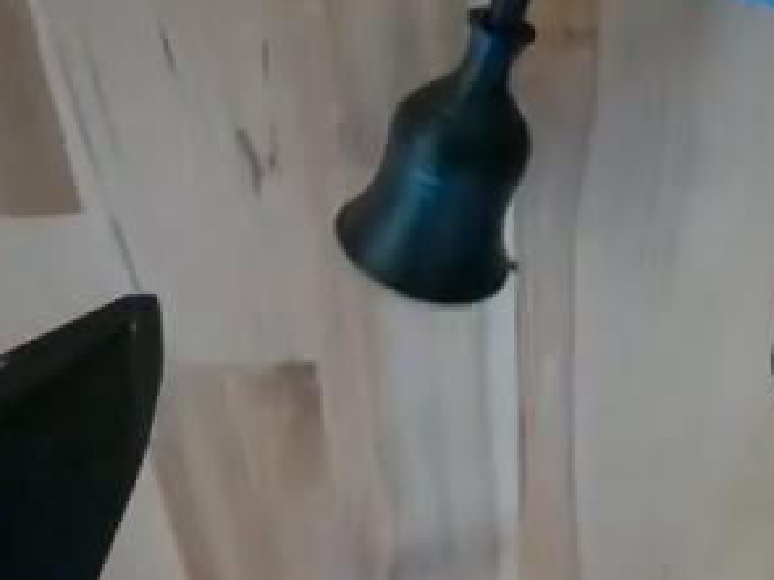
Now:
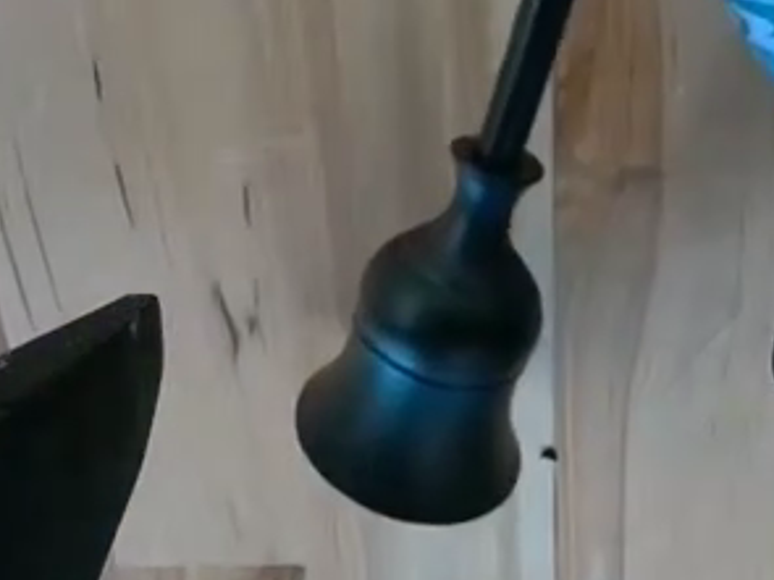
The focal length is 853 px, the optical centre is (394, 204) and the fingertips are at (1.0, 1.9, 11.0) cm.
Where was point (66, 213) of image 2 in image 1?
[121, 69]
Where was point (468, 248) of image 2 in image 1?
[475, 94]
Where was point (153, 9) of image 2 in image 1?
out of view
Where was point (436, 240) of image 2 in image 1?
[451, 89]
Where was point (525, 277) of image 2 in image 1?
[518, 116]
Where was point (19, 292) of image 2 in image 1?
[83, 136]
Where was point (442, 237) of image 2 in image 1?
[455, 87]
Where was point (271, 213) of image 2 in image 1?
[286, 71]
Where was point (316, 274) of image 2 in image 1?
[322, 121]
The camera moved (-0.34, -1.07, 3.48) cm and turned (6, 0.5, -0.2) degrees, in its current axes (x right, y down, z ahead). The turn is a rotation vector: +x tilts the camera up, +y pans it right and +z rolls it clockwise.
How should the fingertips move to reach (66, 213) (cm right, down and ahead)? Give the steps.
Same point in image 1: (121, 69)
Lens distortion: small
Without the rotation = (121, 69) rotated by (-6, -0.5, 0.2) degrees = (116, 158)
Disparity in y = 158 − 213 = -55 px
Pixels from centre = 158 − 204 = -46 px
Depth = (focal length × move down − pixels from centre × move ahead) / disparity = (853 × (-1.07) − (-46) × 3.48) / (-55) = (-912.71 − (-160.08)) / (-55) = -752.63 / (-55) = 13.7 cm
Right of the camera = (x − centre x) × depth / focal length = (66 − 394) × 13.7 / 853 = -5.3 cm
Down from the camera = (y − centre y) × depth / focal length = (213 − 204) × 13.7 / 853 = 0.1 cm
Offset = (right, down, depth) − fingertips = (-5.3, 0.1, 13.7) − (1.0, 1.9, 11.0) = (-6.3, -1.8, 2.7) cm
Between the fingers? no
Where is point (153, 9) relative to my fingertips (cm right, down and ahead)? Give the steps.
Same point in image 1: out of view, so can't triangulate
Depth by eye ≈ 12.6 cm
Right of the camera = (x − centre x) × depth / focal length = (153 − 394) × 12.6 / 853 = -3.6 cm
Down from the camera = (y − centre y) × depth / focal length = (9 − 204) × 12.6 / 853 = -2.9 cm
Offset = (right, down, depth) − fingertips = (-3.6, -2.9, 12.6) − (1.0, 1.9, 11.0) = (-4.6, -4.8, 1.6) cm
Between the fingers? no
